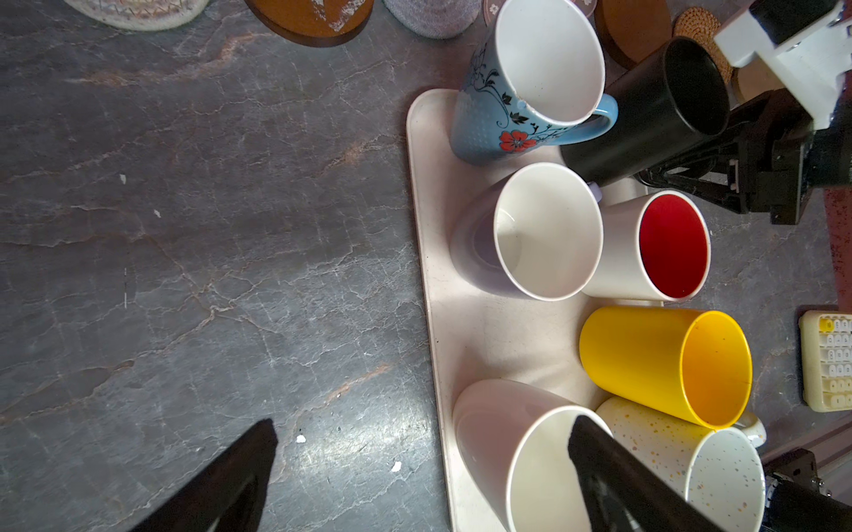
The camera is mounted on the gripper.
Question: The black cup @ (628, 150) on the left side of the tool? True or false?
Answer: False.

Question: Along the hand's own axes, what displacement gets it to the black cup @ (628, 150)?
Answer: 173 mm to the right, 54 mm up and 202 mm forward.

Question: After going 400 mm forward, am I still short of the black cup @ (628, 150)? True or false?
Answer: False.

